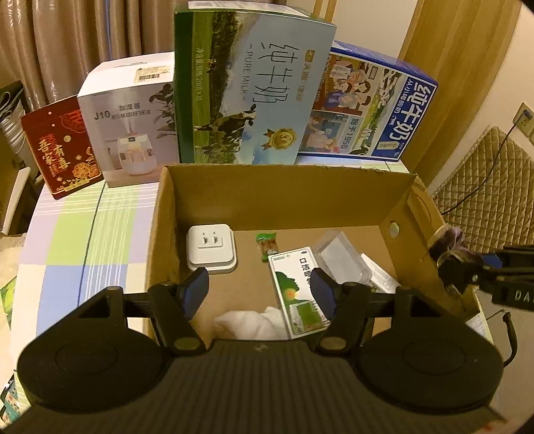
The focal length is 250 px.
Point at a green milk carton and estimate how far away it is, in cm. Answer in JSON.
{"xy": [249, 66], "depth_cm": 27.4}
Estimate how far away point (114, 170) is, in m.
0.34
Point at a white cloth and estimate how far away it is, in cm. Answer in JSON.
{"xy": [234, 324], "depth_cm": 24.0}
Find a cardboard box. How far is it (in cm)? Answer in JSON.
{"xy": [125, 98], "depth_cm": 25.8}
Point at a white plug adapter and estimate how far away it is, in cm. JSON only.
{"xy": [210, 243], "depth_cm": 30.6}
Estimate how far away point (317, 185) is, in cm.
29.4
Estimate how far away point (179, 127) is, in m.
0.32
